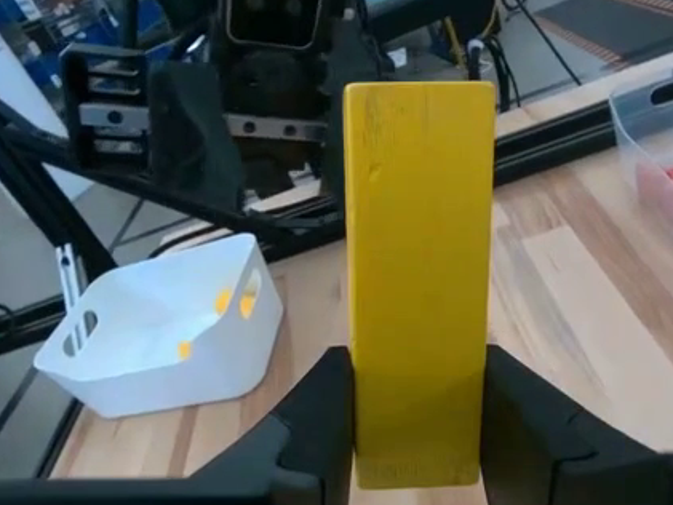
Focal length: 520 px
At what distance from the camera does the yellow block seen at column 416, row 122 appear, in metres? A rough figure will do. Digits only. 0.09
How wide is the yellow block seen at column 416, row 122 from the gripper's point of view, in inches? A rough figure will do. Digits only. 1
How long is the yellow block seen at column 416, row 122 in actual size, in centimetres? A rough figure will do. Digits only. 7
